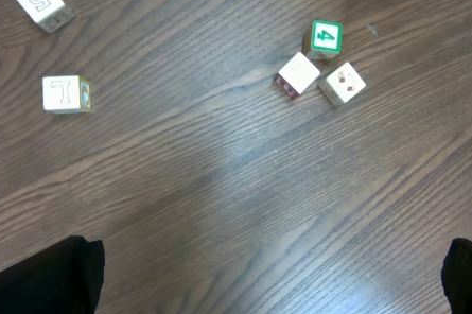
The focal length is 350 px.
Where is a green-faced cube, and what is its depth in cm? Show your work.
Location: (326, 32)
Edges: (304, 39), (341, 39)
Size in pixels = 341 - 304 = 37 px
Real size ≈ 3.5 cm
Depth = focal length * real size / size in pixels = 350 * 3.5 / 37 = 33.1 cm
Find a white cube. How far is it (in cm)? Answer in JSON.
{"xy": [45, 7], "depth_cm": 30.2}
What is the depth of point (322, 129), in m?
0.36
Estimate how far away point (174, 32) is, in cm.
34.7
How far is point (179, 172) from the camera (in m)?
0.34
